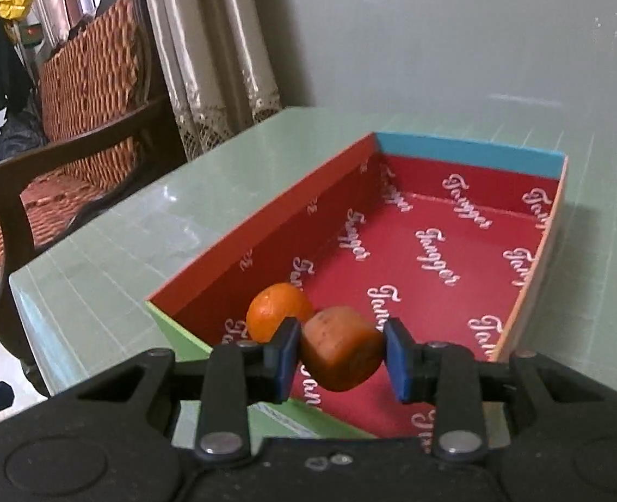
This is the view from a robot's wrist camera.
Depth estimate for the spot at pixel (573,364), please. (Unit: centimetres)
Depth: 17.5 cm.
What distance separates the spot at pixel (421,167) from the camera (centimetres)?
It's 32.5 cm away.
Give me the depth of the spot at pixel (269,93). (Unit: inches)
Around 27.8 in.
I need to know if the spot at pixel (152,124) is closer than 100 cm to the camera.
yes
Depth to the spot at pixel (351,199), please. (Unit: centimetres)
It's roughly 32.9 cm from the lens.
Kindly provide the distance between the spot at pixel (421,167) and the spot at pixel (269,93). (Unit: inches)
Around 18.6 in, point to point.
